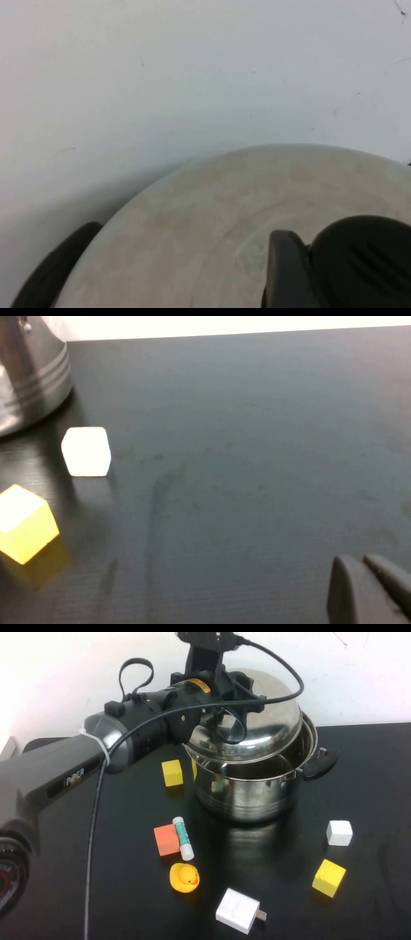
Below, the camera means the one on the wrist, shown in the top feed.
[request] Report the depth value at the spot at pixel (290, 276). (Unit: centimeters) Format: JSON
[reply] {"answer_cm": 9}
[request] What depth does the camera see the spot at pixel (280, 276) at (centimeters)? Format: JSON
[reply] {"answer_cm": 9}
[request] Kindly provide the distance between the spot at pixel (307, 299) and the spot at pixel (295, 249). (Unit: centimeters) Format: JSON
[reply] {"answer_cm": 2}
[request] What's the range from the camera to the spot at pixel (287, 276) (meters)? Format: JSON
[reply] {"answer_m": 0.09}
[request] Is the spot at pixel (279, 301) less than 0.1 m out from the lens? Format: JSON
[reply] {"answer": true}
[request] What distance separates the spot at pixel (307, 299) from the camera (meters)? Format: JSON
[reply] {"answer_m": 0.08}
